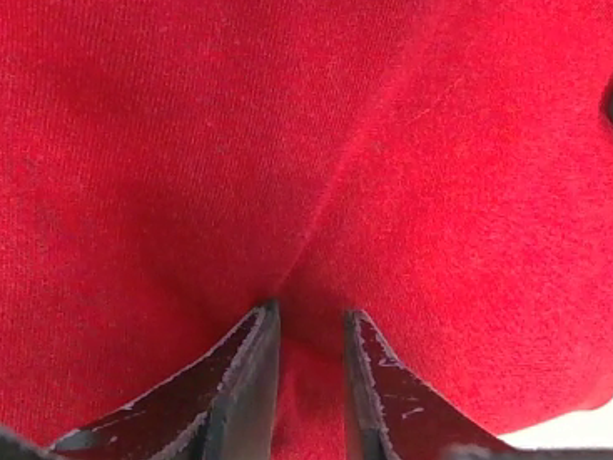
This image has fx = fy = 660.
camera depth of the spot at (523,221) = 16 centimeters
distance the spot at (415,243) to the spot at (102,246) = 7 centimeters
the spot at (114,206) observed depth = 13 centimeters
the spot at (415,243) camera depth = 16 centimeters
the spot at (102,246) distance from lens = 13 centimeters
point-to-point distance the spot at (32,263)–the spot at (189,358) = 4 centimeters
estimated depth of the spot at (32,263) = 12 centimeters
the spot at (189,358) distance from viewpoint = 14 centimeters
